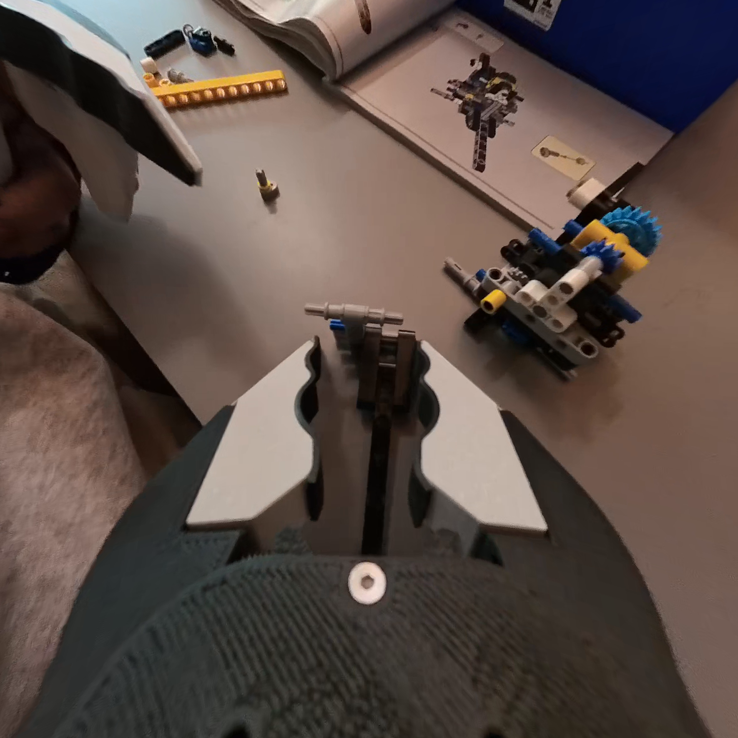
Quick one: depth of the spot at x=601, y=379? 6.1 in.
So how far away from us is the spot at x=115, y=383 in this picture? 6.0 in.
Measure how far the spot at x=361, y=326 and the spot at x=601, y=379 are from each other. 4.9 in.
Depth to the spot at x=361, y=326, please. 5.0 in.
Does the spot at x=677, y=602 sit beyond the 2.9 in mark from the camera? Yep.
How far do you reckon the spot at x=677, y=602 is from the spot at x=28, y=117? 13.5 in.
